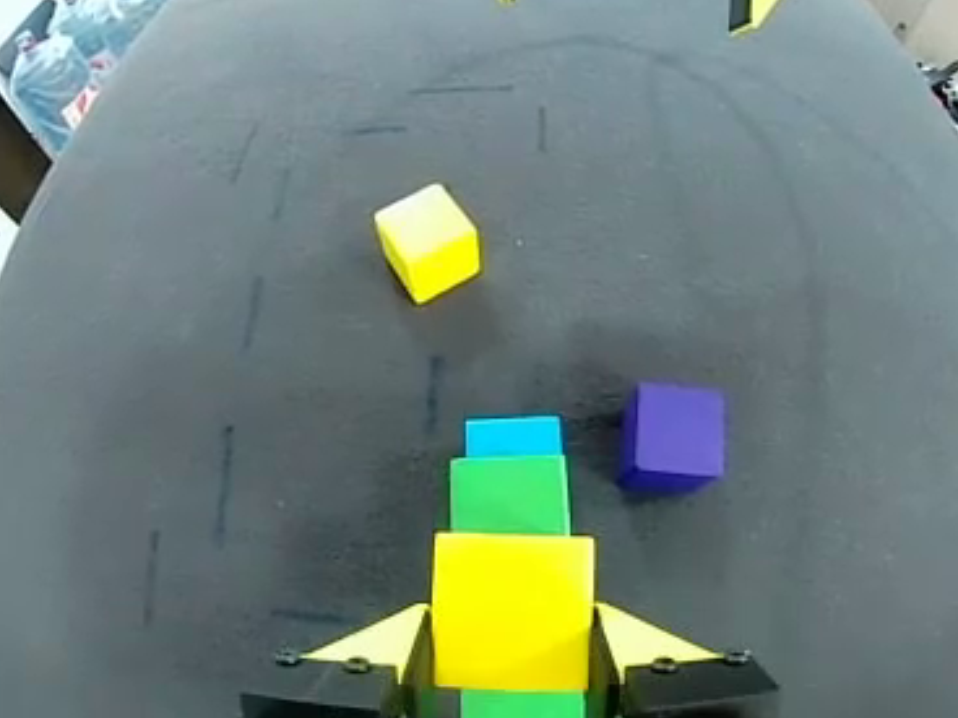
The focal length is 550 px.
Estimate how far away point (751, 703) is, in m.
0.068
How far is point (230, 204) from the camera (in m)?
0.243
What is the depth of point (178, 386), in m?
0.209
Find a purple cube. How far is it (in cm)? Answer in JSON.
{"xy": [672, 420], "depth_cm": 17.6}
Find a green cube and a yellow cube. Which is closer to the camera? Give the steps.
Green cube: at (498, 495), depth: about 13.8 cm
Yellow cube: at (428, 238), depth: about 19.8 cm
Compare the depths: 13.8 < 19.8
Closer: green cube
